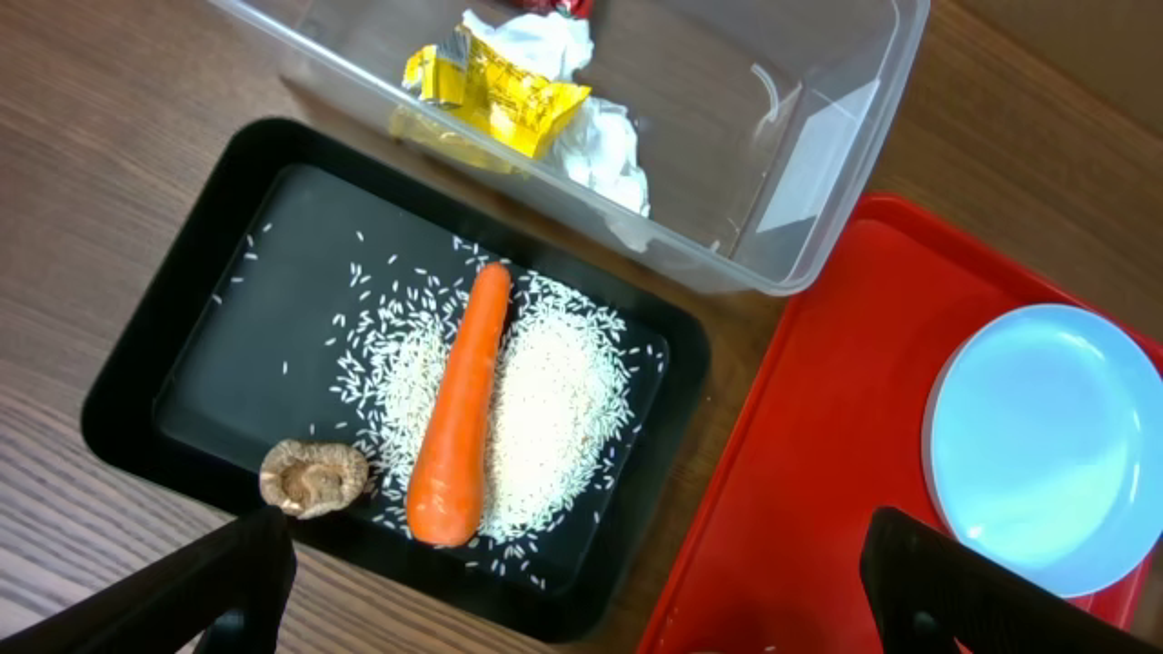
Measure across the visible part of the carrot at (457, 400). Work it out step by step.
True size ≈ 13.2 cm
Opposite edges: (440, 543), (471, 290)
Size in the image = √((471 − 440)² + (543 − 290)²) = 255 px
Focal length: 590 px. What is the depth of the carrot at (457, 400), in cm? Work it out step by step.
Distance from the camera = focal length × true size ÷ size in the image = 590 × 13.2 ÷ 255 = 30.5 cm
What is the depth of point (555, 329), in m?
0.34
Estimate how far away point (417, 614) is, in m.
0.33
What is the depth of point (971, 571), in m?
0.07
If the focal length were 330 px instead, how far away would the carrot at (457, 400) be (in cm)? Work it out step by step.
Distance from the camera = focal length × true size ÷ size in the image = 330 × 13.2 ÷ 255 = 17.1 cm
